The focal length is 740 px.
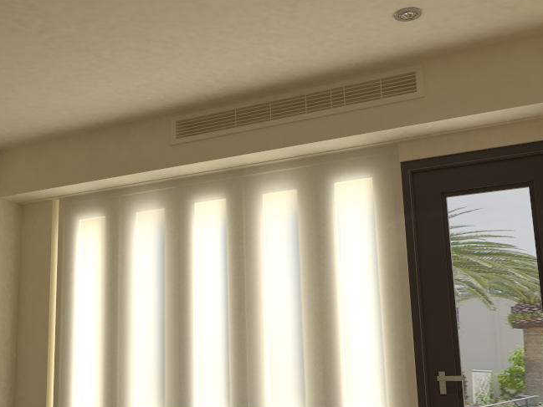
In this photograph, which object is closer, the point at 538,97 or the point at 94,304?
the point at 538,97

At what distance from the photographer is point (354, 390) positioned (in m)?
4.68

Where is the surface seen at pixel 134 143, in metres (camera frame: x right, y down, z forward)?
(-1.02, -0.45, 5.46)

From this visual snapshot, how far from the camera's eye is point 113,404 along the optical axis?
5.47 m

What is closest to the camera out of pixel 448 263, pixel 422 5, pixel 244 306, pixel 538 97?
pixel 422 5

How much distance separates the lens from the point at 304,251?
5005 mm

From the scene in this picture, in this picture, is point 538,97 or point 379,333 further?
point 379,333

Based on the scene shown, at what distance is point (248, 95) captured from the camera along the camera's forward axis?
16.6 feet

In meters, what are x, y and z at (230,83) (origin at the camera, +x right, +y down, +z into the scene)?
(-0.27, -0.78, 4.82)

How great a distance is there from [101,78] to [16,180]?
1742mm

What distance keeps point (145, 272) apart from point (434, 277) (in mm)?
2154

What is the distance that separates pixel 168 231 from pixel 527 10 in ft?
9.50

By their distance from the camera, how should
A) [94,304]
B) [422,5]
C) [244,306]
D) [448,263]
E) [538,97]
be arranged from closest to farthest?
[422,5] → [538,97] → [448,263] → [244,306] → [94,304]

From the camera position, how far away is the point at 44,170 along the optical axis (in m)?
5.82

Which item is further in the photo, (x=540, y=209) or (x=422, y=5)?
(x=540, y=209)

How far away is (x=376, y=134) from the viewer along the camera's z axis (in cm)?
467

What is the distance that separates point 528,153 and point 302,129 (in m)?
1.38

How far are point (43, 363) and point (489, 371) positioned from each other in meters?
3.43

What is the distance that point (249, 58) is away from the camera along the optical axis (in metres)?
4.44

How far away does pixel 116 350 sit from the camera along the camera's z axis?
554 cm

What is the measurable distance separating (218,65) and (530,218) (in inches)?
81.5

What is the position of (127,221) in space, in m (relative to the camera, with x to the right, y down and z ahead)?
(-1.12, 0.14, 5.71)

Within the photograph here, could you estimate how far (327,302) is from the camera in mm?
4865
